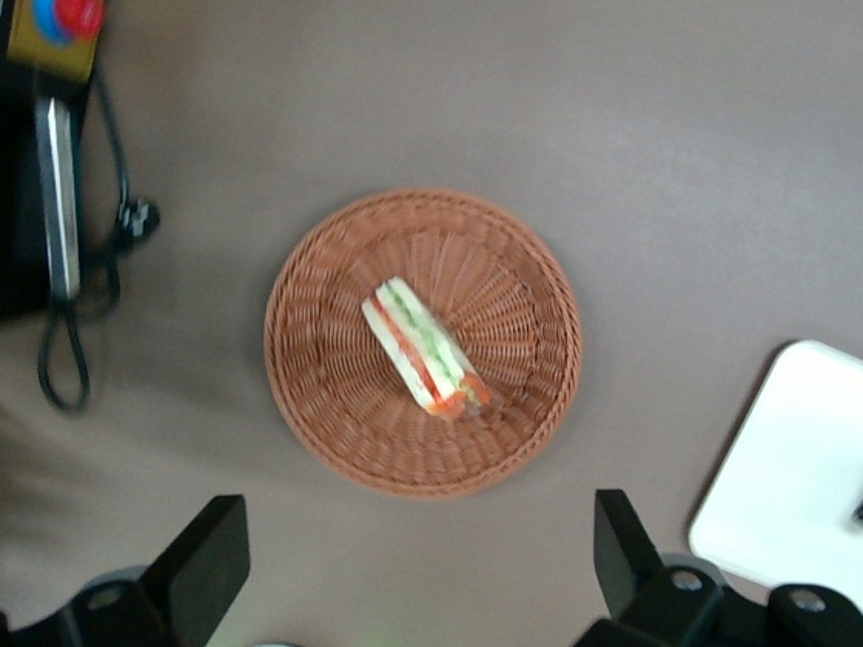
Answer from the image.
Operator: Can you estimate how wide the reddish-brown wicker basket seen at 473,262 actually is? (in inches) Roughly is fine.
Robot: ~11 in
